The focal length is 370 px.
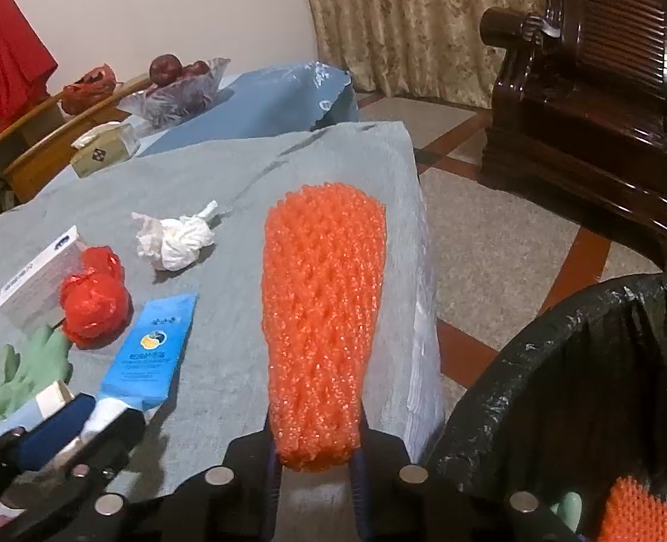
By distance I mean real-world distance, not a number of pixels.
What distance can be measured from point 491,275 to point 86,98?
5.024ft

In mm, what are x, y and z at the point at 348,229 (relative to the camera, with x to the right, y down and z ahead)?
(6, -17, 150)

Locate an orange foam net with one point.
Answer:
[323,336]

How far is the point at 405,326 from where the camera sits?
0.577 feet

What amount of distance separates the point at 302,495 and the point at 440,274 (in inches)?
33.33

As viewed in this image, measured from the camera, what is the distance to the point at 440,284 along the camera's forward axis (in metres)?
0.900

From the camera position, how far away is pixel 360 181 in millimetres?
312

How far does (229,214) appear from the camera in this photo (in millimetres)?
322

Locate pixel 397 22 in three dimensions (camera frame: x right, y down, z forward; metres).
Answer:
(0.389, -1.465, 1.755)

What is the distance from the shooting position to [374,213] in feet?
0.541

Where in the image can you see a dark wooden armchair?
(611, 85)

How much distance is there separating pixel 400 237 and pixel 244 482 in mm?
183

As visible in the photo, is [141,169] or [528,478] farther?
[141,169]

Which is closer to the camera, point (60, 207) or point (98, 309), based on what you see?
point (98, 309)

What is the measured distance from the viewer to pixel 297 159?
1.234 feet

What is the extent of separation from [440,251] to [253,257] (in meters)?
0.801

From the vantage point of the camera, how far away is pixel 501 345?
0.737 m

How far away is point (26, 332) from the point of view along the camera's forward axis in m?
0.242

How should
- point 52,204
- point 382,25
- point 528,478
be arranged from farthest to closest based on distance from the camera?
1. point 382,25
2. point 52,204
3. point 528,478
